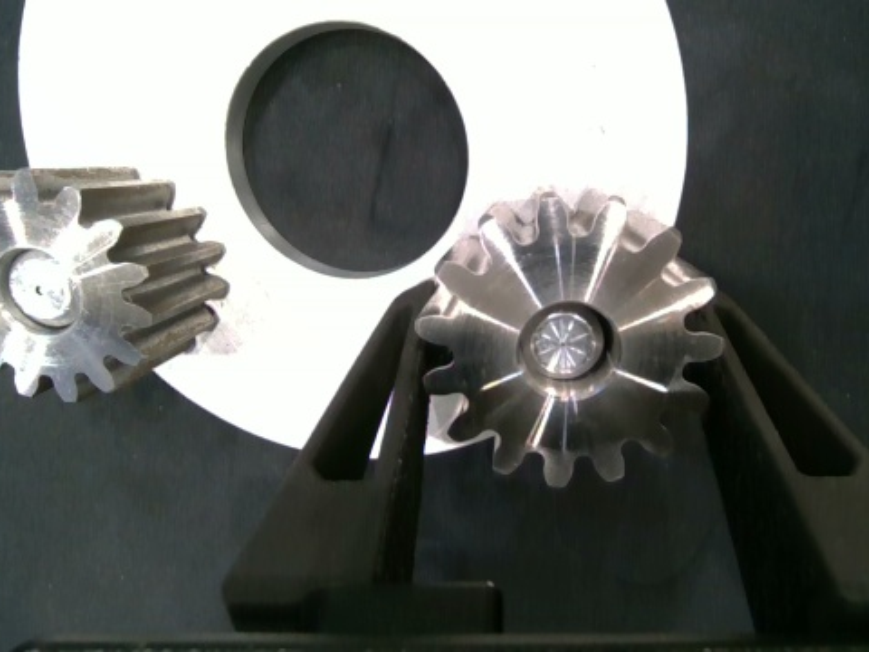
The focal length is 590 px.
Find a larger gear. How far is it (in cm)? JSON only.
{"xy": [569, 296], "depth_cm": 9.2}
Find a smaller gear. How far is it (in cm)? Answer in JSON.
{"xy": [78, 283], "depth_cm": 10.2}
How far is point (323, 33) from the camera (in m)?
0.121
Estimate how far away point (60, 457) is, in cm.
15.5
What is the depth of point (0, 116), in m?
0.129
